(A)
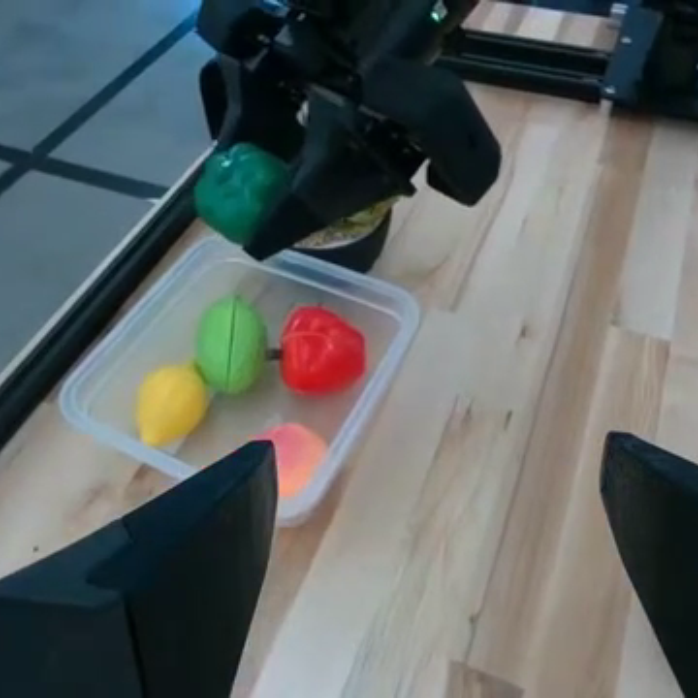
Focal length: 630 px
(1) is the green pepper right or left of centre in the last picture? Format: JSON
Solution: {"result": "left"}
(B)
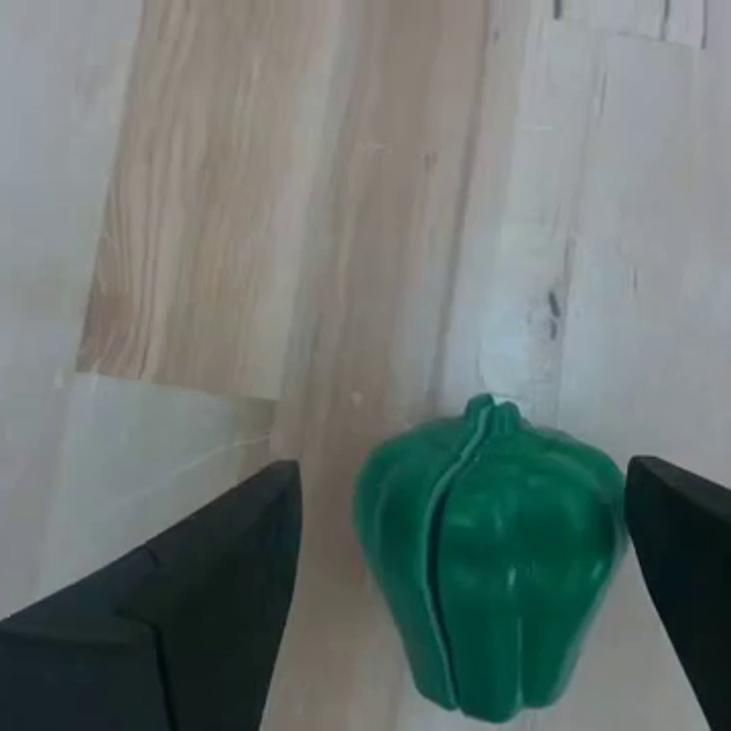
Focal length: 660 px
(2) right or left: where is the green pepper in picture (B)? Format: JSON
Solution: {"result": "right"}
